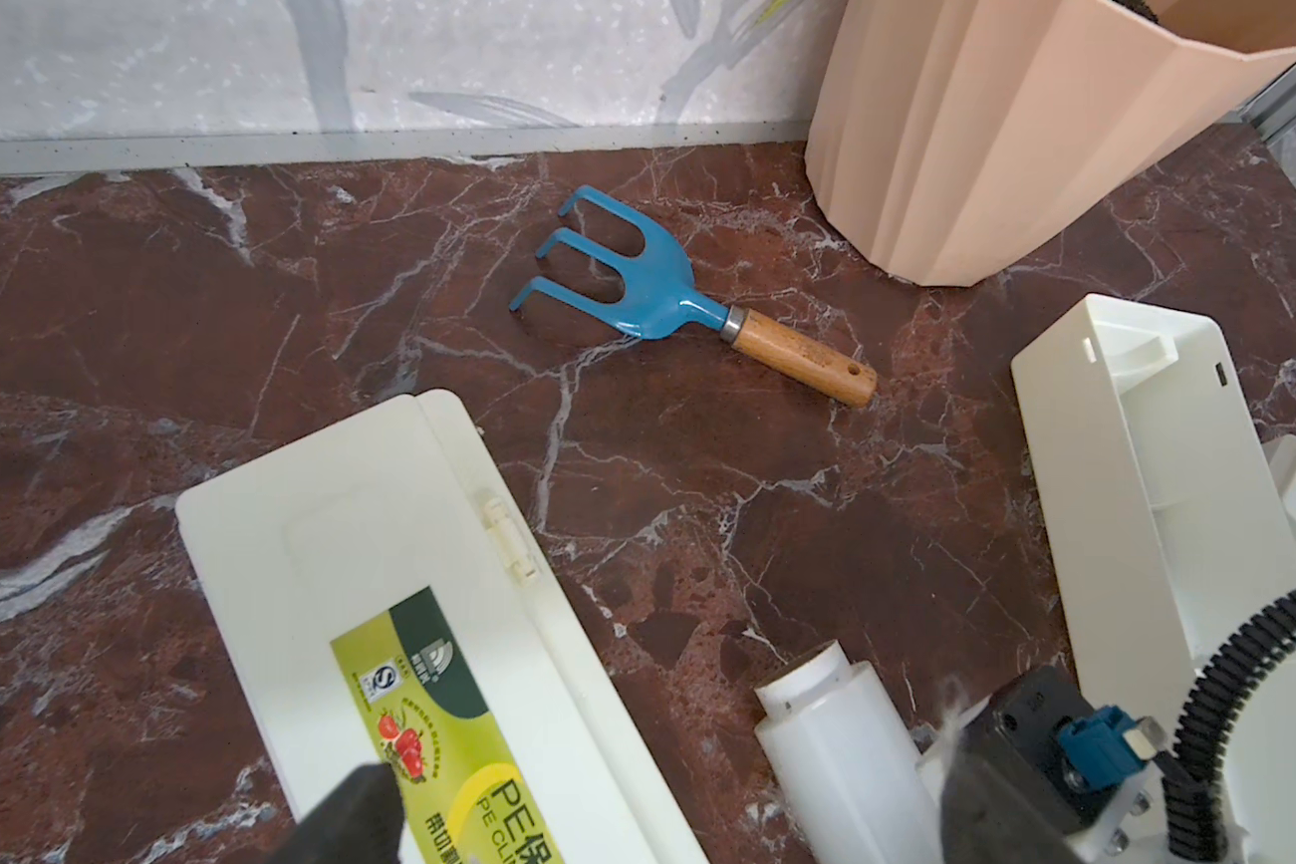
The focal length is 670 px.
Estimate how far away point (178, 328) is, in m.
0.306
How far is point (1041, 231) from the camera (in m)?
0.367
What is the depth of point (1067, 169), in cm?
31.5
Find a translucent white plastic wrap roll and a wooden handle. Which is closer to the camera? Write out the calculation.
Translucent white plastic wrap roll: pixel (833, 733), depth ≈ 24.4 cm
Wooden handle: pixel (773, 343), depth ≈ 35.5 cm
Compare the depths: 24.4 < 35.5
Closer to the camera: translucent white plastic wrap roll
